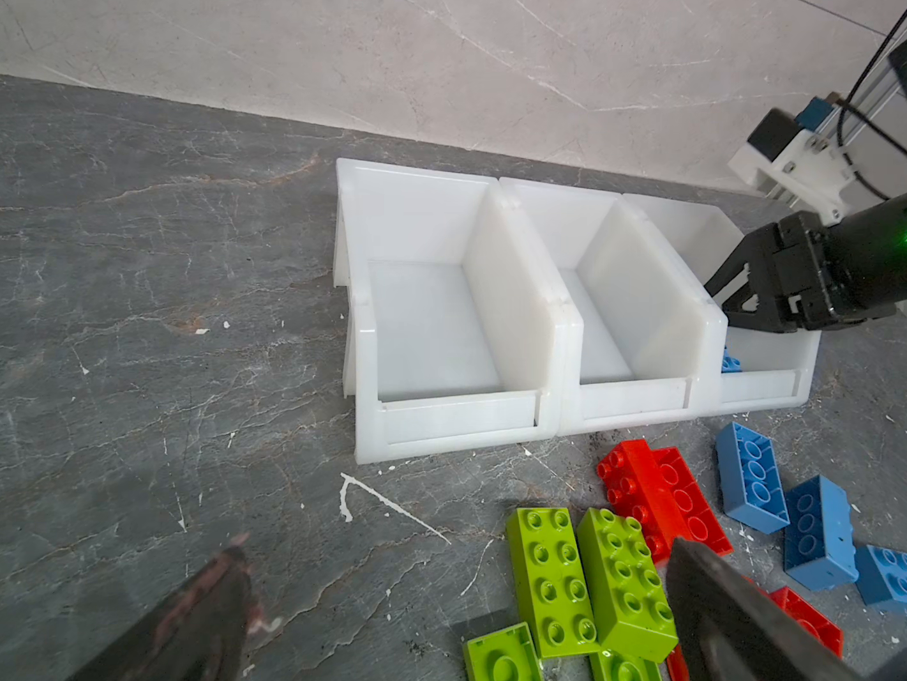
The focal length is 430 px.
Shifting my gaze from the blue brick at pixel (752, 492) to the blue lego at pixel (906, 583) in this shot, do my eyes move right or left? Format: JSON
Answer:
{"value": "right"}
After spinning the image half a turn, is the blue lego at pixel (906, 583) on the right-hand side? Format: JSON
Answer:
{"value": "no"}
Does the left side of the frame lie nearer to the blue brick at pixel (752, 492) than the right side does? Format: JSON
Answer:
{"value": "no"}
